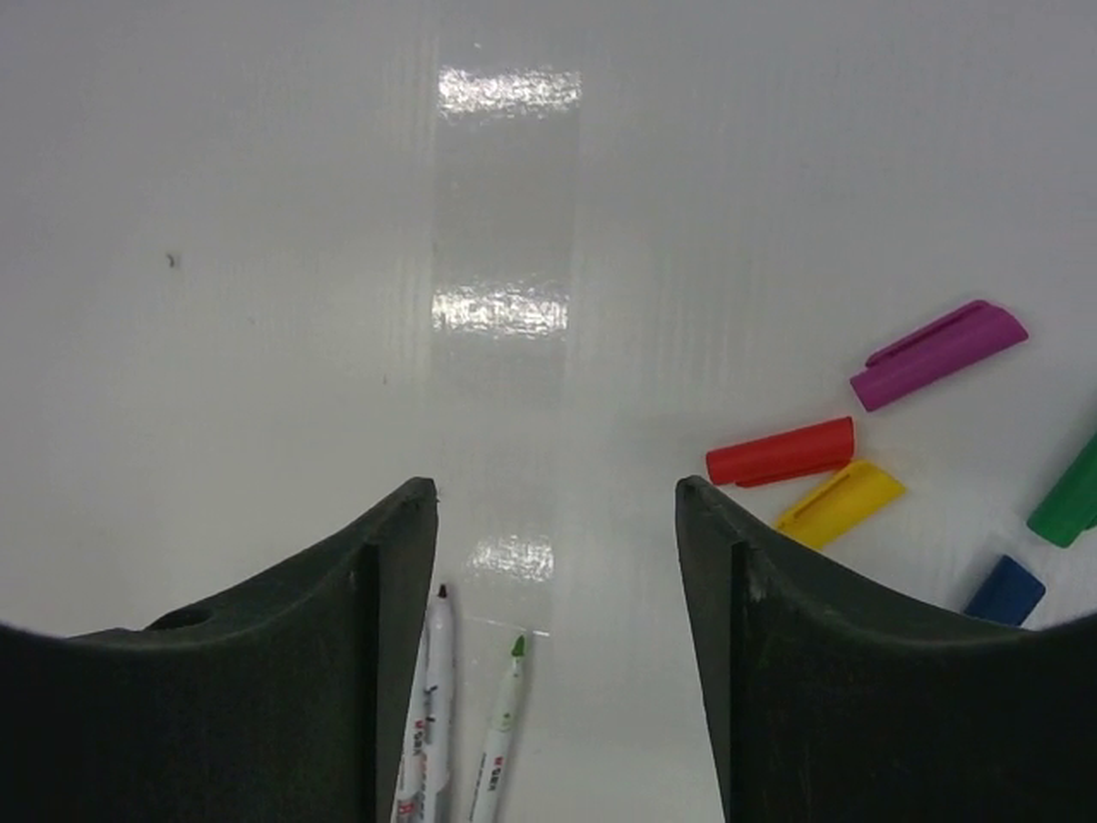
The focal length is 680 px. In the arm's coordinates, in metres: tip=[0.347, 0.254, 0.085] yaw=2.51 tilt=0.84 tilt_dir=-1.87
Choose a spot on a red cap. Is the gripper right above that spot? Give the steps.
Red cap: pixel (813, 450)
Spot straight below the gripper: (629, 447)
Error right in the picture: about 0.054 m
Error up in the picture: about 0.004 m
Picture right, in the arm's axes = (cos(yaw), sin(yaw)) = (cos(2.51), sin(2.51)) = (-0.807, 0.590)
Picture up, in the arm's axes = (-sin(yaw), cos(yaw)) = (-0.590, -0.807)
Move = error right * picture right + error up * picture up = 0.054 * (-0.807, 0.590) + 0.004 * (-0.590, -0.807) = (-0.046, 0.029) m
New position = tip + move = (0.347, 0.254) + (-0.046, 0.029) = (0.301, 0.283) m
Length of the move = sqrt((-0.046)^2 + 0.029^2) = 0.054 m
Lined up (within 0.02 m)? 0.054 >= 0.02, so no
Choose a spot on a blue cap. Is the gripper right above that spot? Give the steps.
Blue cap: pixel (1012, 592)
Spot straight below the gripper: (629, 447)
Error right in the picture: about 0.106 m
Error up in the picture: about -0.033 m
Picture right, in the arm's axes = (cos(yaw), sin(yaw)) = (cos(2.51), sin(2.51)) = (-0.807, 0.590)
Picture up, in the arm's axes = (-sin(yaw), cos(yaw)) = (-0.590, -0.807)
Move = error right * picture right + error up * picture up = 0.106 * (-0.807, 0.590) + (-0.033) * (-0.590, -0.807) = (-0.066, 0.089) m
New position = tip + move = (0.347, 0.254) + (-0.066, 0.089) = (0.281, 0.343) m
Length of the move = sqrt((-0.066)^2 + 0.089^2) = 0.111 m
Lined up (within 0.02 m)? 0.111 >= 0.02, so no
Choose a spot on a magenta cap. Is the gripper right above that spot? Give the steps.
Magenta cap: pixel (981, 330)
Spot straight below the gripper: (629, 447)
Error right in the picture: about 0.094 m
Error up in the picture: about 0.036 m
Picture right, in the arm's axes = (cos(yaw), sin(yaw)) = (cos(2.51), sin(2.51)) = (-0.807, 0.590)
Picture up, in the arm's axes = (-sin(yaw), cos(yaw)) = (-0.590, -0.807)
Move = error right * picture right + error up * picture up = 0.094 * (-0.807, 0.590) + 0.036 * (-0.590, -0.807) = (-0.097, 0.026) m
New position = tip + move = (0.347, 0.254) + (-0.097, 0.026) = (0.250, 0.280) m
Length of the move = sqrt((-0.097)^2 + 0.026^2) = 0.100 m
Lined up (within 0.02 m)? 0.100 >= 0.02, so no
